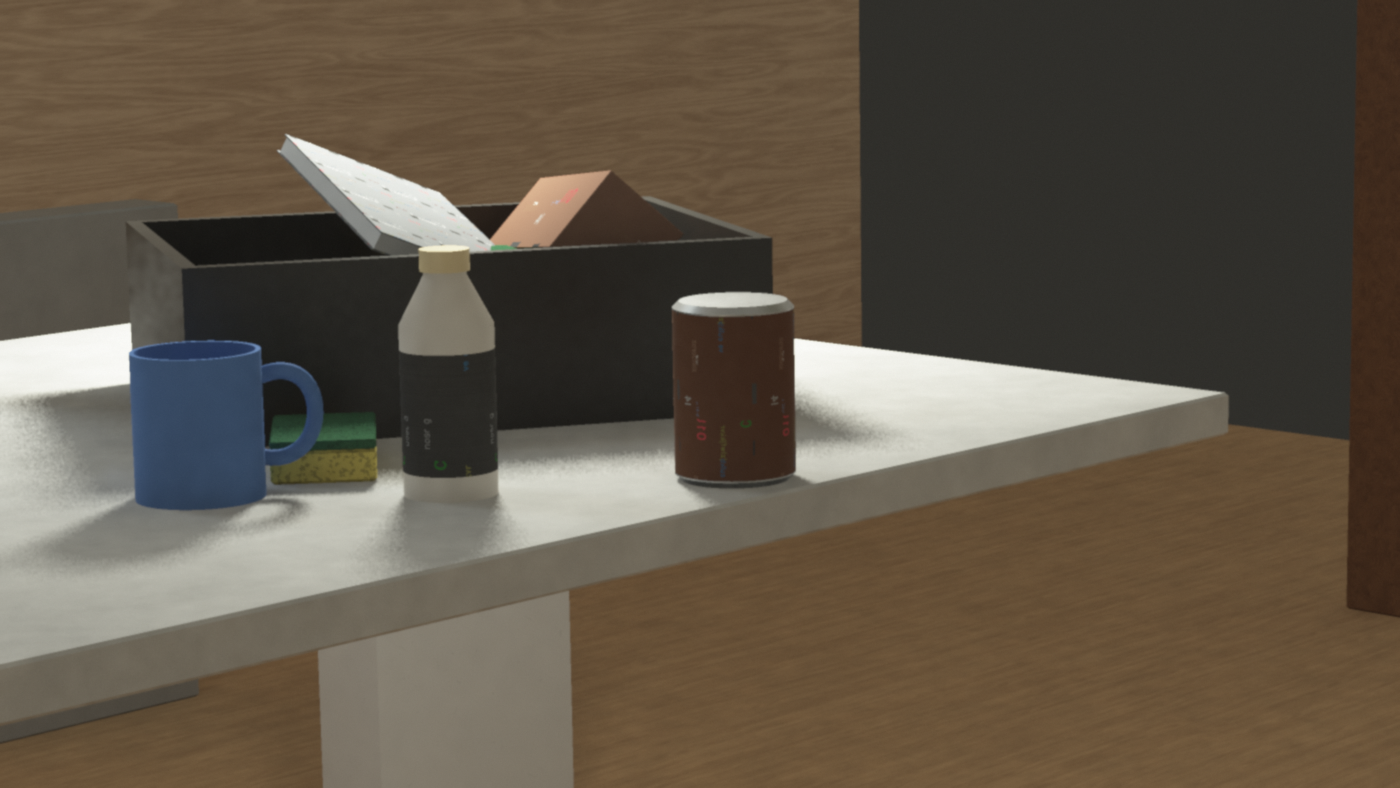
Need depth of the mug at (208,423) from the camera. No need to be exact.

1.8 metres

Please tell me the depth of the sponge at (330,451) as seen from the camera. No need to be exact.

1.9 metres

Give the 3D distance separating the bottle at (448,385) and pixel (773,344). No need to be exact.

0.2 metres

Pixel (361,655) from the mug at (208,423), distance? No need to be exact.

1.9 metres

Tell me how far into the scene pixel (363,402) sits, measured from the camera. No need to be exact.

2.1 metres

